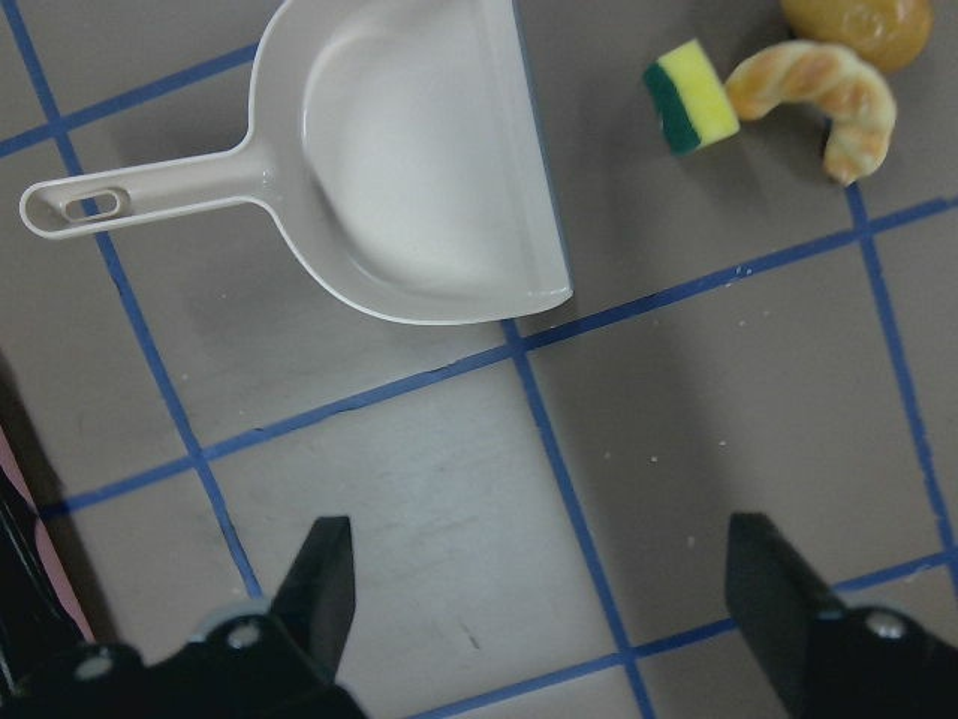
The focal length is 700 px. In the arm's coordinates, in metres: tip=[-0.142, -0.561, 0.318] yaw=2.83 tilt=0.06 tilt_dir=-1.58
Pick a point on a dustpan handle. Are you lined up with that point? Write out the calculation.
Dustpan handle: pixel (65, 208)
Going straight down, the gripper lands at: (527, 343)
Offset right in the image ≈ -0.256 m
Offset up in the image ≈ 0.089 m
Image right, in the arm's axes = (cos(yaw), sin(yaw)) = (cos(2.83), sin(2.83)) = (-0.952, 0.307)
Image up, in the arm's axes = (-sin(yaw), cos(yaw)) = (-0.307, -0.952)
Move = offset right × image right + offset up × image up = -0.256 × (-0.952, 0.307) + 0.089 × (-0.307, -0.952) = (0.216, -0.163) m
Goal = tip + move = (-0.142, -0.561) + (0.216, -0.163) = (0.074, -0.724) m
Distance to move = √(0.216² + (-0.163)²) = 0.271 m
Lined up (within 0.02 m)? 0.271 ≥ 0.02, so no
